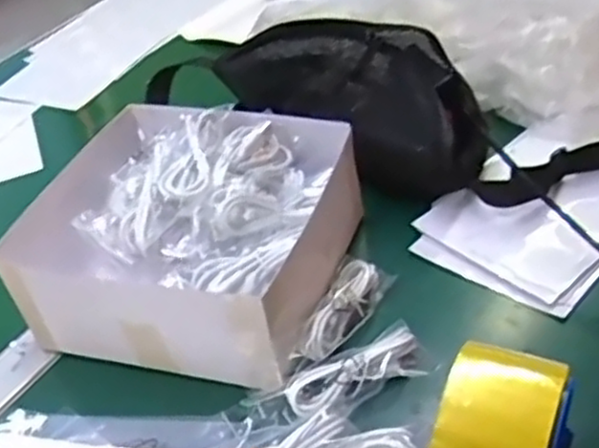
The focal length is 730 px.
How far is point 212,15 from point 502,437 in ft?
2.60

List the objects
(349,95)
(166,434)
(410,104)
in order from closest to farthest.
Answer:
(166,434), (410,104), (349,95)

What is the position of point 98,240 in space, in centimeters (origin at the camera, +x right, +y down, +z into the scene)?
(-15.6, 1.4, 58.2)

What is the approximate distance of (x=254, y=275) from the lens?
51.5 centimetres

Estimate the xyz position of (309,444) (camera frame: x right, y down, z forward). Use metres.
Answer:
(0.006, 0.128, 0.415)

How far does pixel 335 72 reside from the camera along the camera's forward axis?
29.17 inches

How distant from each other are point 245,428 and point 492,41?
455 millimetres

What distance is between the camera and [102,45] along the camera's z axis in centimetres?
100.4

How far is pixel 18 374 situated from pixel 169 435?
143 mm

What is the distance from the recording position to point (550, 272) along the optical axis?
55.8cm

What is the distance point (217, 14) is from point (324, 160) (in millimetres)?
503

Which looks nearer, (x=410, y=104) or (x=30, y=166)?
(x=410, y=104)

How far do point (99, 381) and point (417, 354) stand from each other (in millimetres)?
238

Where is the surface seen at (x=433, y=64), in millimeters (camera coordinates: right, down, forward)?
(117, -138, 647)

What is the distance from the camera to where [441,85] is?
64.1 cm

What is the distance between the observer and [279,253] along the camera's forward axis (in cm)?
50.8

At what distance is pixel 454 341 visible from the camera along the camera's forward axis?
540 mm

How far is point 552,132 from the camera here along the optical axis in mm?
679

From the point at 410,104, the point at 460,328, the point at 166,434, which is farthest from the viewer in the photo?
the point at 410,104

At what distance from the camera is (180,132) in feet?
1.93

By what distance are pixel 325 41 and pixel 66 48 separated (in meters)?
0.42

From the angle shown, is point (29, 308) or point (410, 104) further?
point (410, 104)
